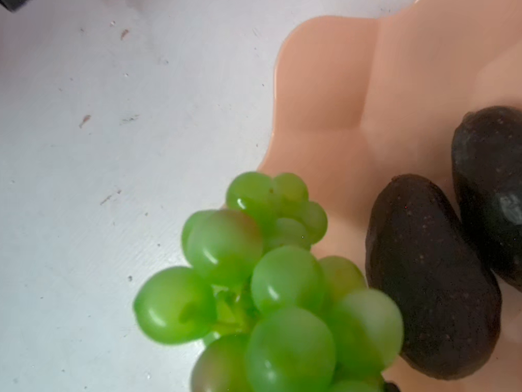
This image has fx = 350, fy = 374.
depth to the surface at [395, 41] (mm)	159
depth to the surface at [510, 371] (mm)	155
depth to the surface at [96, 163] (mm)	274
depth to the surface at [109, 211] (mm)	267
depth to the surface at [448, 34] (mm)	152
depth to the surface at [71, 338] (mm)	269
